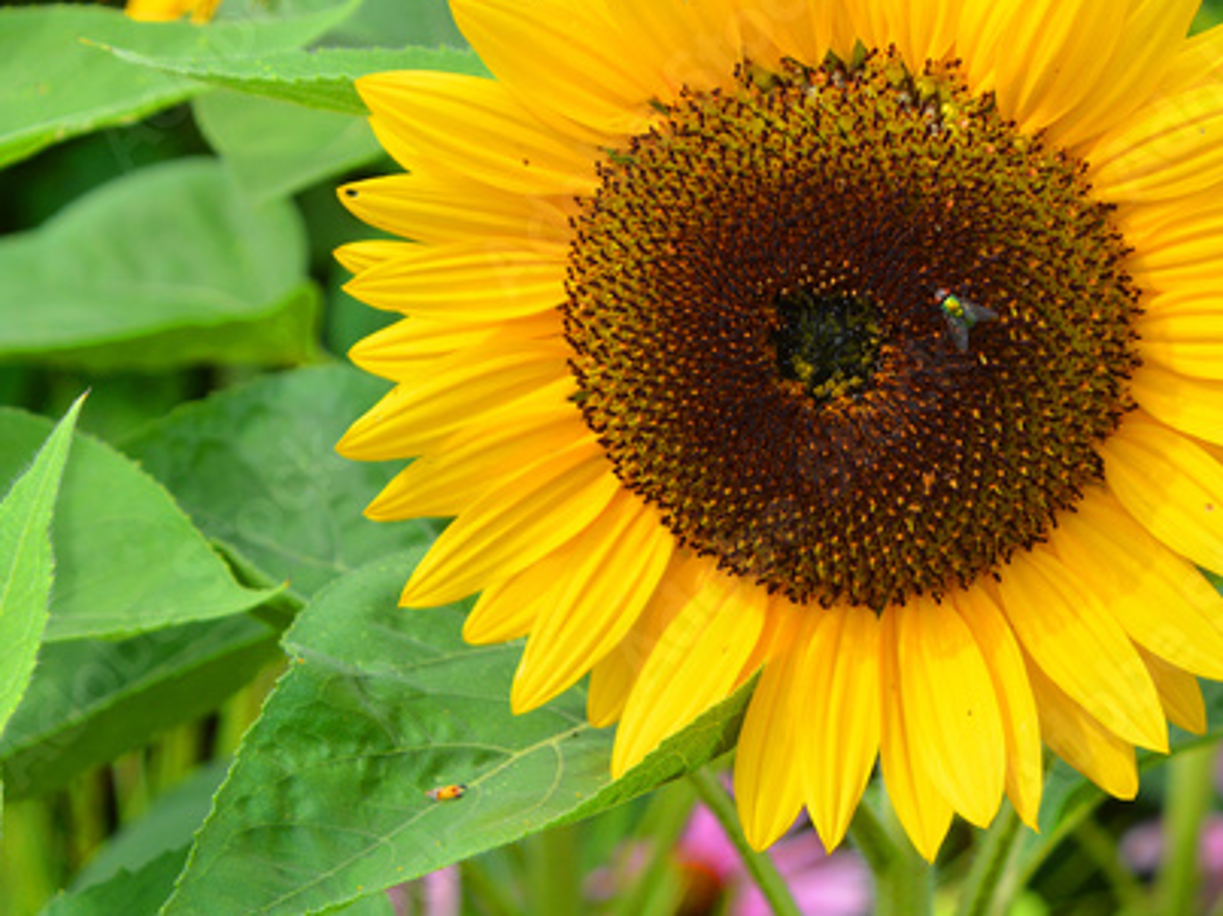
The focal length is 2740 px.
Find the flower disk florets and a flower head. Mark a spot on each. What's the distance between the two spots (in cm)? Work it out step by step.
Flower disk florets: at (851, 329), depth ≈ 37.5 cm
Flower head: at (860, 313), depth ≈ 37.4 cm
Offset across the image ≈ 0.2 cm
Depth offset = 37.5 - 37.4 = 0.1 cm
Straight-line distance = √(offset across the image² + depth offset²) = √(0.2² + 0.1²) = 0.2 cm
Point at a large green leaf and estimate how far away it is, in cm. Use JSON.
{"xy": [386, 762], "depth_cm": 35.1}
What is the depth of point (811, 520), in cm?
36.8
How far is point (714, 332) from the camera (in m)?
0.375
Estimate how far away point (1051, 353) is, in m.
0.358
